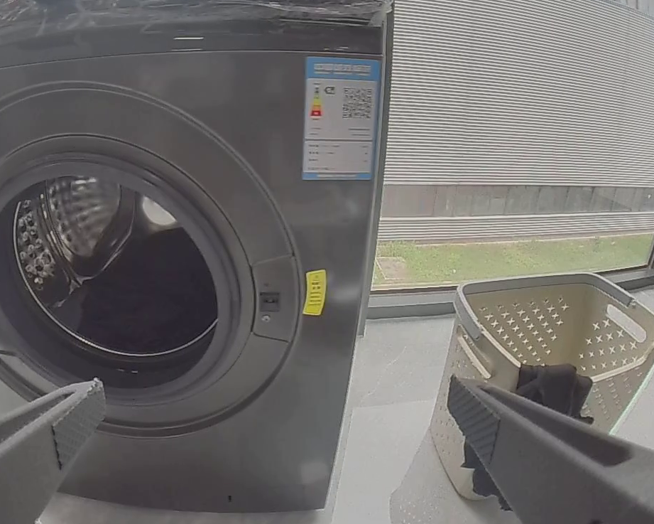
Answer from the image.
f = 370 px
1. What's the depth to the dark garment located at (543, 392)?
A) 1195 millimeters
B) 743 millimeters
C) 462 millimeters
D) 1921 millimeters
C
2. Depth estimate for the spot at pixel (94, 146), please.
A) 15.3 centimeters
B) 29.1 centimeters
B
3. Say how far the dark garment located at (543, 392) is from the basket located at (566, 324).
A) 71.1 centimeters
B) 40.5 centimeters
B
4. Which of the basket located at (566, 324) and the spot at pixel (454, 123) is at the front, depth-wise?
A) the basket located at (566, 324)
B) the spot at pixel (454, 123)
A
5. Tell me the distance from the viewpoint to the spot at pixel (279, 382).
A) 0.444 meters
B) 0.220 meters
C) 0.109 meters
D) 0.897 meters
A
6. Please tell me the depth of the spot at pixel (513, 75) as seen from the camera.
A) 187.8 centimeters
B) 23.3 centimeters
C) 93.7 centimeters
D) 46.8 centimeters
C
